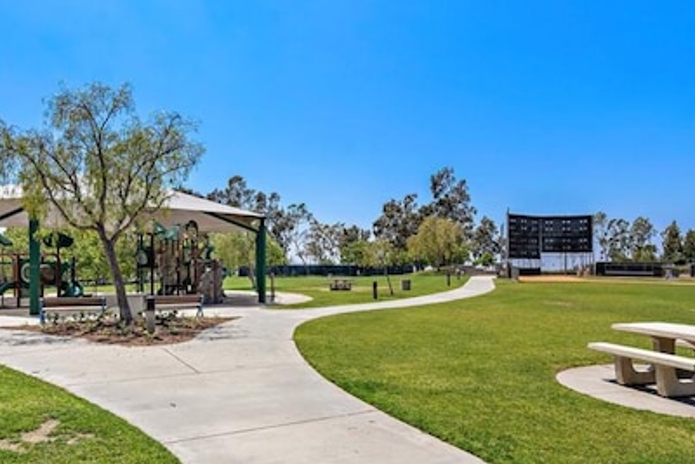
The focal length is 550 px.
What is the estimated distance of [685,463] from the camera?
4.25m

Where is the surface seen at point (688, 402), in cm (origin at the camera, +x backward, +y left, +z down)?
(-631, -401, 201)

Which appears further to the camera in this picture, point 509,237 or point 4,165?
point 509,237

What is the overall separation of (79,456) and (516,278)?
4559cm

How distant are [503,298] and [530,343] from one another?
1359cm

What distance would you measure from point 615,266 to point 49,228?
2445 inches

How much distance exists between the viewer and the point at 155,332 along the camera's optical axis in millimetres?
11298

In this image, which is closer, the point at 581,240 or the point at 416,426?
the point at 416,426

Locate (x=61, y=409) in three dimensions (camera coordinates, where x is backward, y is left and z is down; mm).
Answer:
(-5449, 2911, 1814)

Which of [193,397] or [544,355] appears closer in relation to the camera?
[193,397]

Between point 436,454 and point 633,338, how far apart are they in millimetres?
9492

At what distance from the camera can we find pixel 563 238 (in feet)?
214

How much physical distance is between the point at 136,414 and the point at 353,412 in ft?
7.23

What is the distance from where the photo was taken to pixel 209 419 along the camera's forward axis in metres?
5.26

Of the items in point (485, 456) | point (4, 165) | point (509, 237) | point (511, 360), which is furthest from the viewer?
point (509, 237)

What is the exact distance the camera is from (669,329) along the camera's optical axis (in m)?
7.36

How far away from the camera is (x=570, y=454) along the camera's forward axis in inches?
173

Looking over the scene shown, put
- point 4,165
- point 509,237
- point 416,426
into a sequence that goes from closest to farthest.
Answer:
point 416,426 < point 4,165 < point 509,237

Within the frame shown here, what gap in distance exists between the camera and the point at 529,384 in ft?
22.9

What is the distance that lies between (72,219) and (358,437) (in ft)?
36.2

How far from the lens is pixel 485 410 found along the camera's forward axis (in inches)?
225

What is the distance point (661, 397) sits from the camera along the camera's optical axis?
6.49 m

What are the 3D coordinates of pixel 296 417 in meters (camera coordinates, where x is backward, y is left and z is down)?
(-5.34, 0.51, 1.86)
